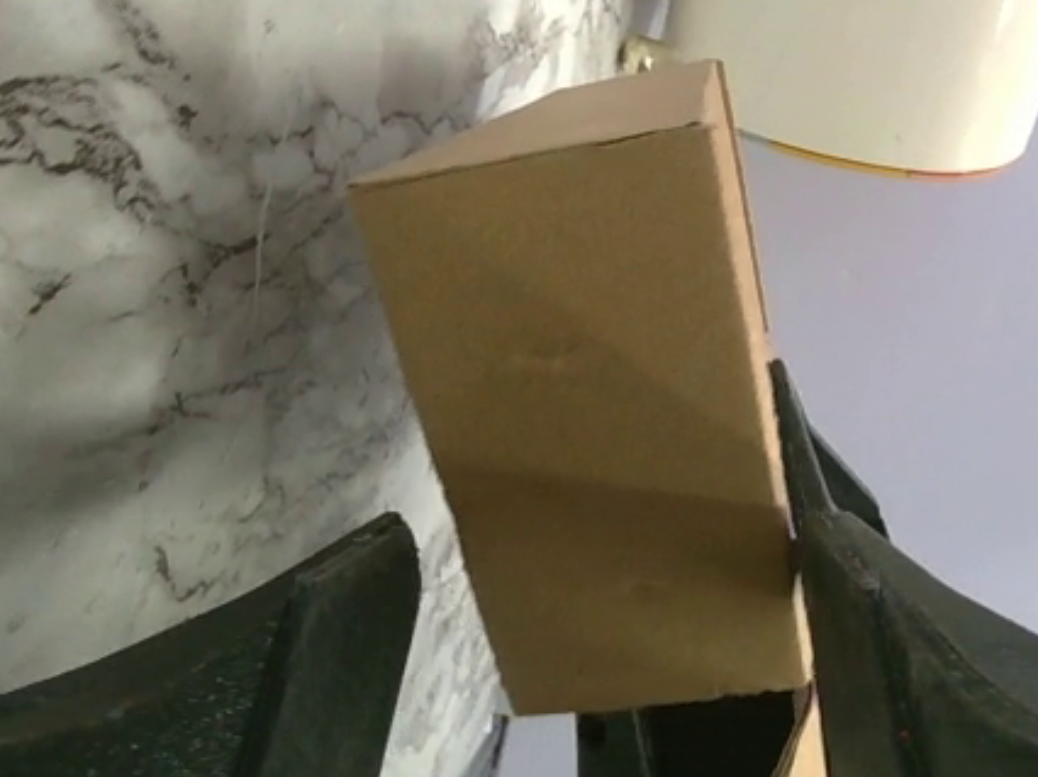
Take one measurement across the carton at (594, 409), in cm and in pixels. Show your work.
Actual size ≈ 5.1 cm
Endpoints: (427, 438), (768, 379)
Apparent size = √((768 − 427)² + (438 − 379)²) = 346 px
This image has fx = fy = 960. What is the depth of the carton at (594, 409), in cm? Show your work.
Distance = focal length × actual size ÷ apparent size = 960 × 5.1 ÷ 346 = 14.2 cm
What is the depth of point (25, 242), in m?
0.11
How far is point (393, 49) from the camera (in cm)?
21.3
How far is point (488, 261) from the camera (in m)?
0.13
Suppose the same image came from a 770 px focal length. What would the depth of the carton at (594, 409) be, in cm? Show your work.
Distance = focal length × actual size ÷ apparent size = 770 × 5.1 ÷ 346 = 11.3 cm
